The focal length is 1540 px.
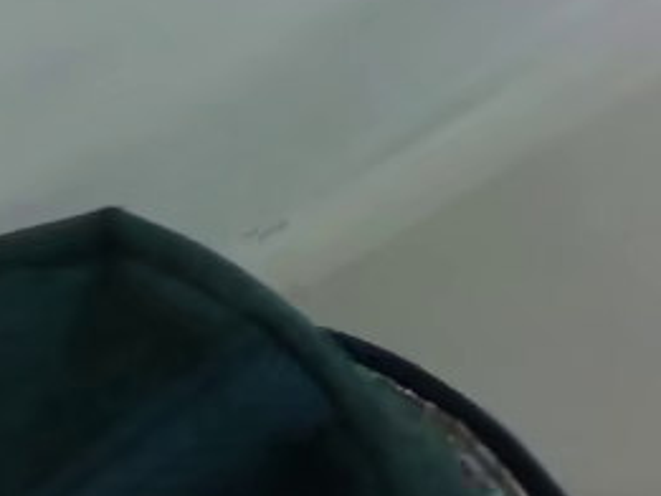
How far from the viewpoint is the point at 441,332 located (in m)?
1.49

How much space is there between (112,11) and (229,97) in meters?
0.20

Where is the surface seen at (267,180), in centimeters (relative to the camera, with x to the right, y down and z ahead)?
(-4.6, -5.0, 114.4)

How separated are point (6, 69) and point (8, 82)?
0.02 meters

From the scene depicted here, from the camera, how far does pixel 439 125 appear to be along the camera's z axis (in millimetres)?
1250

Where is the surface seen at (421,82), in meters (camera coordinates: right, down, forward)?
(0.065, -0.119, 1.115)

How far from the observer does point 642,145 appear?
1.50m

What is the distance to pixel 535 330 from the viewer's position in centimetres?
149.0

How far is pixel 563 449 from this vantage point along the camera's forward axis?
148.0 centimetres

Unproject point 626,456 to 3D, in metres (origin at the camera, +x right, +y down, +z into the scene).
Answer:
(0.269, 0.191, 1.477)

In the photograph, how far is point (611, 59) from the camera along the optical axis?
4.358ft

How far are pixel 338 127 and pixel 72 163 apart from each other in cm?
25.6

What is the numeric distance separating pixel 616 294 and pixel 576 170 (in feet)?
0.40

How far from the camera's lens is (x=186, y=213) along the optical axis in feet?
3.66

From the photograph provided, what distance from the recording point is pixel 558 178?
4.926 ft

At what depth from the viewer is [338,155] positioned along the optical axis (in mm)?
1176
